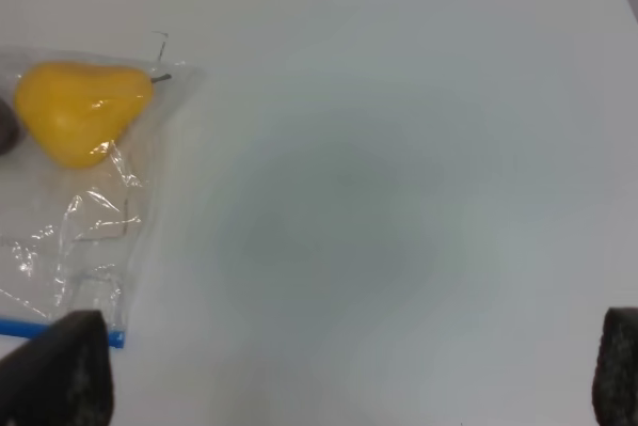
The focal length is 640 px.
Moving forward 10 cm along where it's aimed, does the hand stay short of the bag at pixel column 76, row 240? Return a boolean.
true
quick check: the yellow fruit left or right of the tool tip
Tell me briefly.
For the yellow fruit, it's left.
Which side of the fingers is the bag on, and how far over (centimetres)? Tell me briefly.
18.2 cm left or so.
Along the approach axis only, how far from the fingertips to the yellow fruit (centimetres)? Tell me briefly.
Estimated 35.4 cm.
